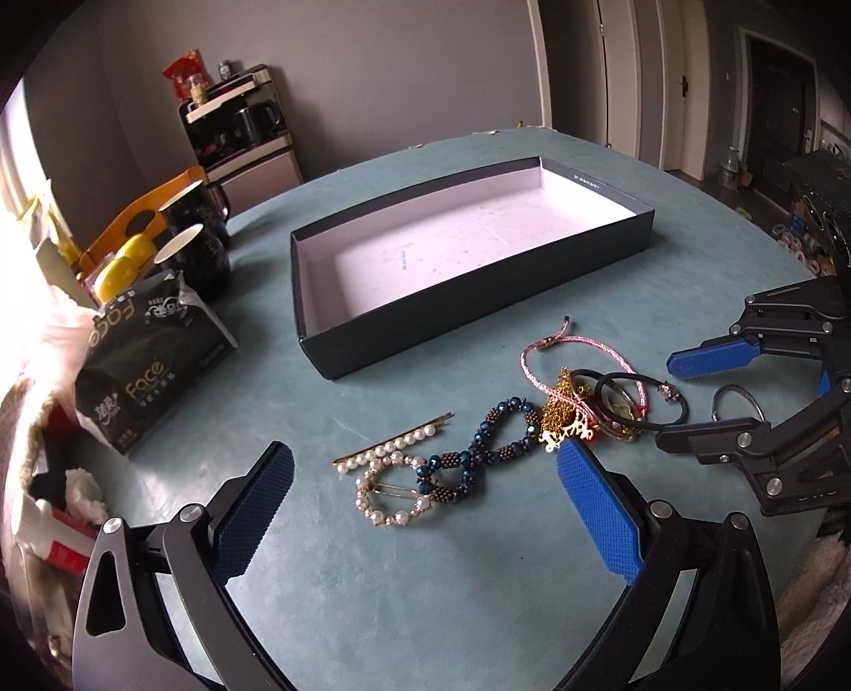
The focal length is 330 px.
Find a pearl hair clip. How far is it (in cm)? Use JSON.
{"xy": [430, 428], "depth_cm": 16.7}
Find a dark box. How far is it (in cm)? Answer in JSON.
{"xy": [409, 264], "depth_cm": 26.9}
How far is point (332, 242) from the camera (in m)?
0.305
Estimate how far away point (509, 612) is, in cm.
10.2
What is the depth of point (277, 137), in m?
0.836
